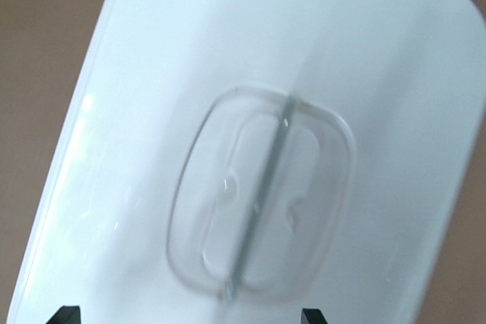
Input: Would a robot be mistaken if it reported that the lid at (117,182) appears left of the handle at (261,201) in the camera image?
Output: no
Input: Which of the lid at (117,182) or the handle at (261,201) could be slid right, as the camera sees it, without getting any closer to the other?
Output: the handle
